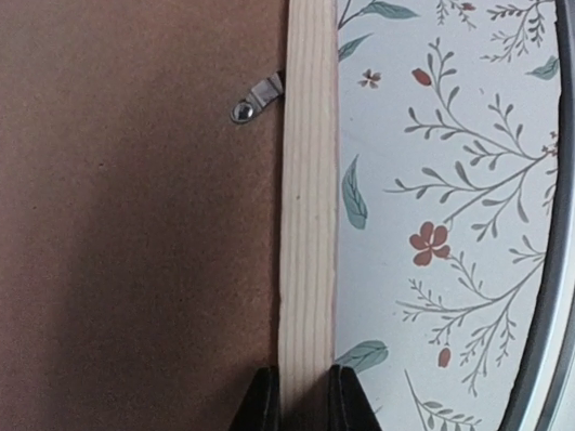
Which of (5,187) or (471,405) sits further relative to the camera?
(5,187)

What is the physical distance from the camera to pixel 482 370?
13.4 centimetres

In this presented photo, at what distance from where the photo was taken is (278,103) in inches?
5.74

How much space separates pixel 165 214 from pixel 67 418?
0.119 m

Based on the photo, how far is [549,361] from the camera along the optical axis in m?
0.130

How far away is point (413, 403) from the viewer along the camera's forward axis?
135 mm

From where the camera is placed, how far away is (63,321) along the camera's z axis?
0.497 ft

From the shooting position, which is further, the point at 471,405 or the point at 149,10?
the point at 149,10

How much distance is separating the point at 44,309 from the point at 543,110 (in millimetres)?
270

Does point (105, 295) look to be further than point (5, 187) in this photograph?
No

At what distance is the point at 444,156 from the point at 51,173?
0.194 meters

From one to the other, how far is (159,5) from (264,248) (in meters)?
0.142

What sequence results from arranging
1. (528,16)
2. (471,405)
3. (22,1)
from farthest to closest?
(22,1) > (528,16) > (471,405)

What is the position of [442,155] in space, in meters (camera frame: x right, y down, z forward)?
(0.069, -0.026, 0.152)

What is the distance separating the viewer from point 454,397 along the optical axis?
13.3cm

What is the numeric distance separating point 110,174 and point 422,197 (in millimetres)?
140

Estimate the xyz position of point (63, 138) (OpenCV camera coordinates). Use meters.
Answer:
(-0.118, -0.039, 0.167)

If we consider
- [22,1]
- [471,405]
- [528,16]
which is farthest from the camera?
[22,1]

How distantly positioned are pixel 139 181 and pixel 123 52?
2.93 inches

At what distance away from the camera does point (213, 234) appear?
14.3cm

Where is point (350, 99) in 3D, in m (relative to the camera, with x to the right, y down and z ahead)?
(0.029, -0.053, 0.162)

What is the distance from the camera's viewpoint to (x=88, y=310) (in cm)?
14.9

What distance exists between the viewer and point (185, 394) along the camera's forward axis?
0.442ft
